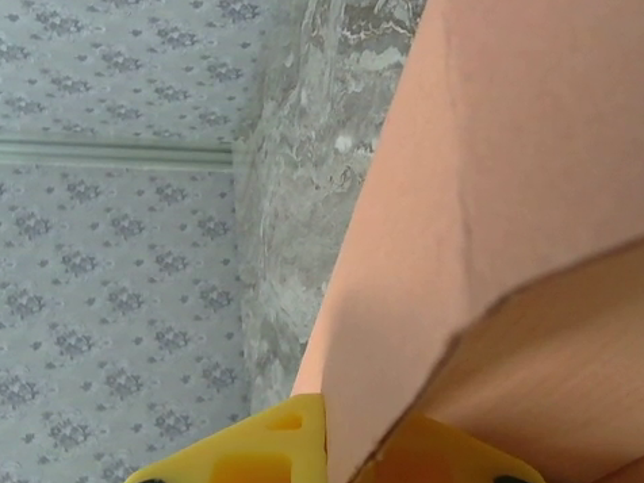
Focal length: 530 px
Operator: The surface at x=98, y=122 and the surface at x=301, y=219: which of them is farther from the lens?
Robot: the surface at x=98, y=122
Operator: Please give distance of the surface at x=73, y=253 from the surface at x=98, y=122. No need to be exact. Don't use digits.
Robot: twenty centimetres
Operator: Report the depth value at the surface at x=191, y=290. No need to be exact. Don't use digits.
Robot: seventy-nine centimetres
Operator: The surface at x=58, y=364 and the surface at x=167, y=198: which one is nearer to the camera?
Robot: the surface at x=58, y=364
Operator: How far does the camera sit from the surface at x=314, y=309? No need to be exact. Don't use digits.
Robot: forty-four centimetres
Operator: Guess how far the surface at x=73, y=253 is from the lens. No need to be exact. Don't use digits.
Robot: seventy-six centimetres
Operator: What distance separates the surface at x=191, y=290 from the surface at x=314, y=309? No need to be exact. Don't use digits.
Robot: forty centimetres
